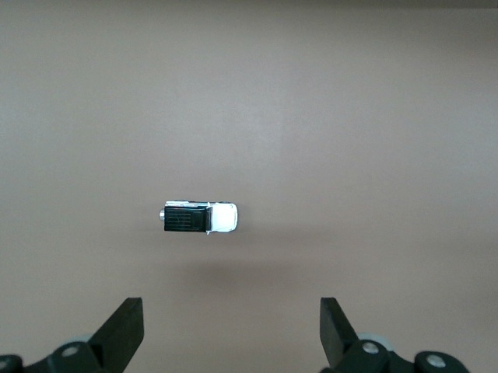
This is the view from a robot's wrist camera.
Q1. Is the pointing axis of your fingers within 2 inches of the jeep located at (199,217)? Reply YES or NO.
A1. NO

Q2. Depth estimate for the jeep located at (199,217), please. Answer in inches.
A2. 19.9 inches

